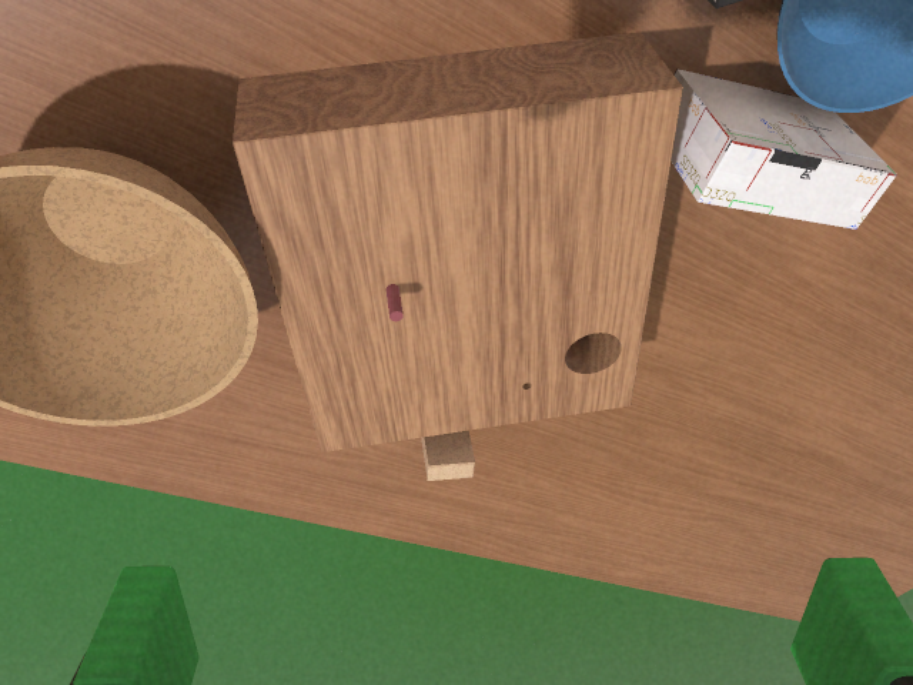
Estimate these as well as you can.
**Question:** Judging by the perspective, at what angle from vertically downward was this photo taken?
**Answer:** About 45 degrees

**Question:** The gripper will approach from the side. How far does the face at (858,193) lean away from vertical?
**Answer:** About 90 degrees

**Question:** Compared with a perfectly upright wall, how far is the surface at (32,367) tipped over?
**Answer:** About 23 degrees

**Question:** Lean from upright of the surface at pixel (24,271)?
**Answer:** About 36 degrees

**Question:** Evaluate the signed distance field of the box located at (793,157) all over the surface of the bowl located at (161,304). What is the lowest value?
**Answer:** About 7 inches

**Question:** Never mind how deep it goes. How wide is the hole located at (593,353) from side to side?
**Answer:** About 1 inch

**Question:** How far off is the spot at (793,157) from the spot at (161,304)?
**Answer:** About 10 inches

